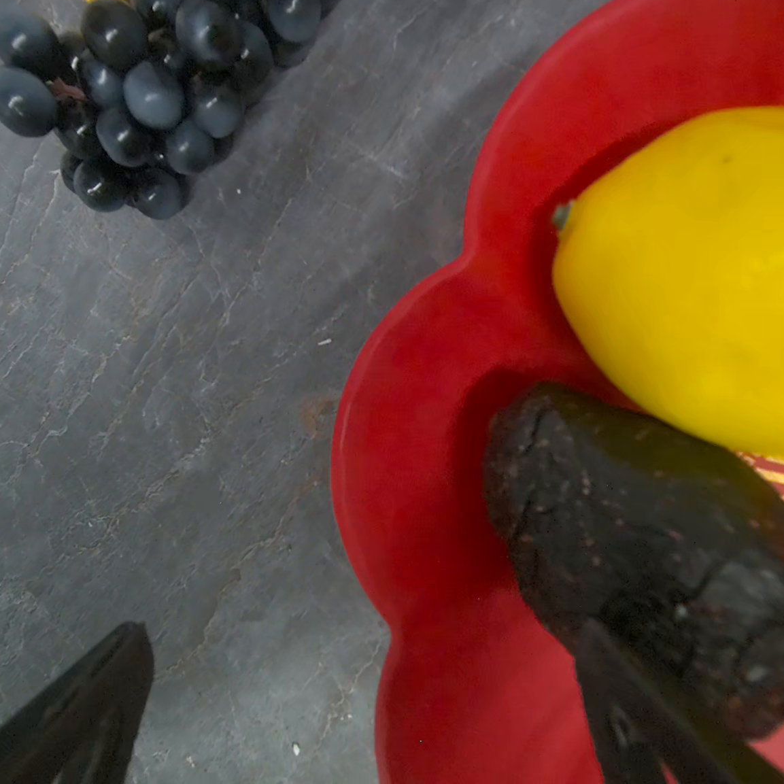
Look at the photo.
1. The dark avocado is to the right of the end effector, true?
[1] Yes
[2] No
1
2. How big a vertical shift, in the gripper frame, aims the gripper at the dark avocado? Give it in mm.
18 mm up
